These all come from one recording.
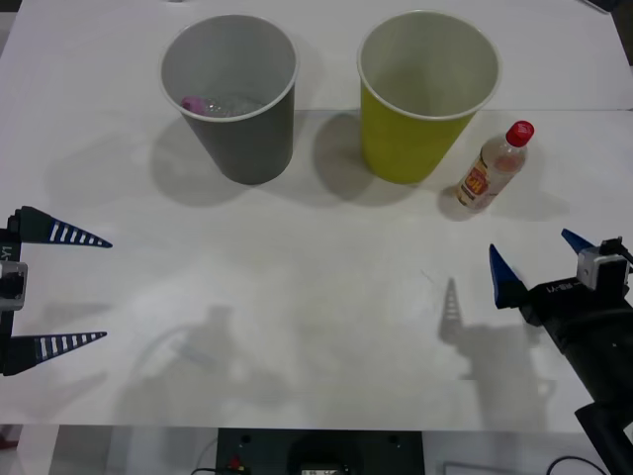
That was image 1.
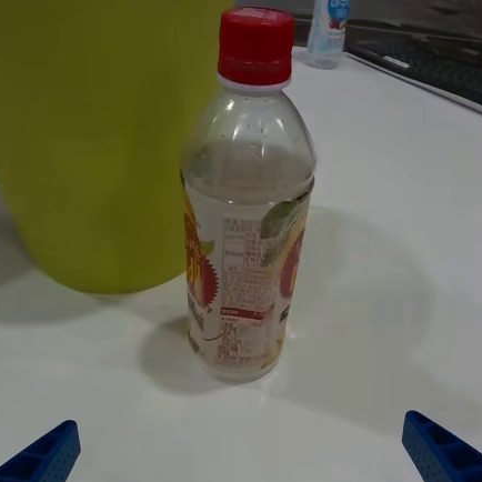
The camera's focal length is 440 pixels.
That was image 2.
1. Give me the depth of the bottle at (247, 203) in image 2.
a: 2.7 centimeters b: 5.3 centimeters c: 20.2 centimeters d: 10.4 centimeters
c: 20.2 centimeters
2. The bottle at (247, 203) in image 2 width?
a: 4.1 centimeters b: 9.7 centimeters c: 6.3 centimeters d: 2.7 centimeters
c: 6.3 centimeters
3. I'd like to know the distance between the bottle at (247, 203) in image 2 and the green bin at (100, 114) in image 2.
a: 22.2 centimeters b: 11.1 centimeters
b: 11.1 centimeters
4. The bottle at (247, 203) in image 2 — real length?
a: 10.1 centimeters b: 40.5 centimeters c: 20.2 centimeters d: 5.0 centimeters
c: 20.2 centimeters
